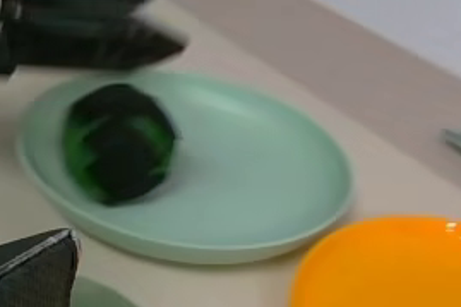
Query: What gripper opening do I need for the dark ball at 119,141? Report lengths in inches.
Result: 2.4 inches.
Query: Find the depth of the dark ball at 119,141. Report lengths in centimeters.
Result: 37.7 centimeters.
